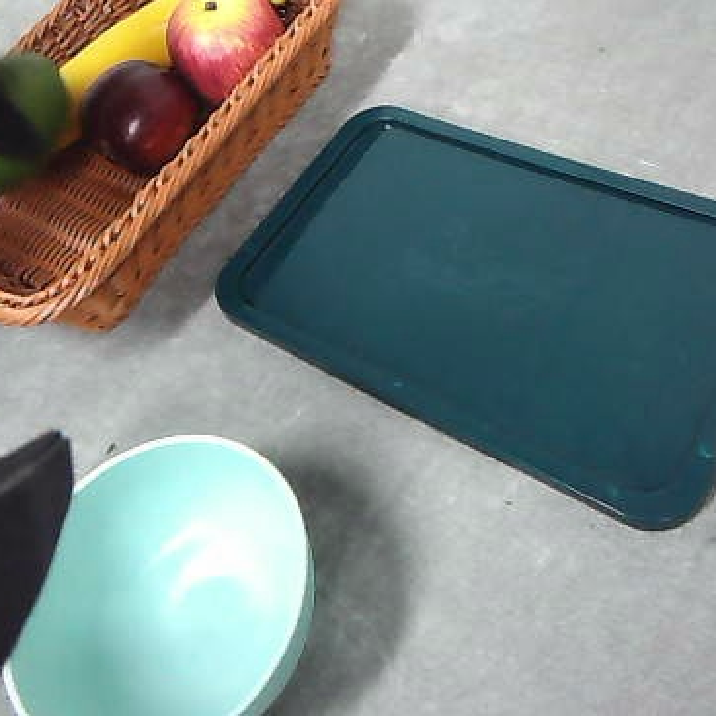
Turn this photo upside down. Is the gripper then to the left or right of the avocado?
Left

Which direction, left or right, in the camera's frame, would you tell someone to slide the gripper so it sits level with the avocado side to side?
Left

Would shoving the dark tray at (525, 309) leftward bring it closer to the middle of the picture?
Yes

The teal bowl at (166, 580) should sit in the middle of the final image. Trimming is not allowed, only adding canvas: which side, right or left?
Left

